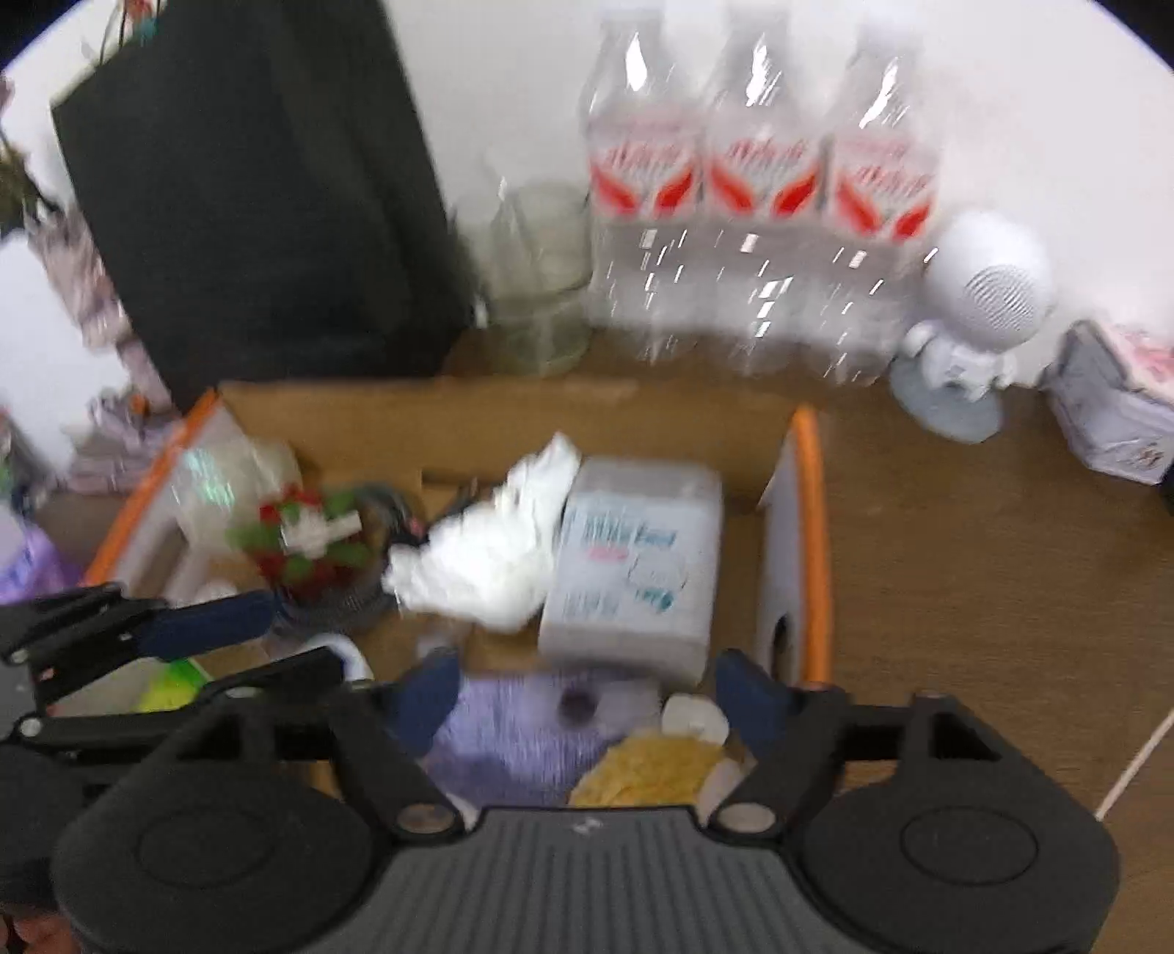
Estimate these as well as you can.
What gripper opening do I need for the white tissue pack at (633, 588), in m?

0.061m

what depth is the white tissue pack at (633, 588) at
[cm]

19.4cm

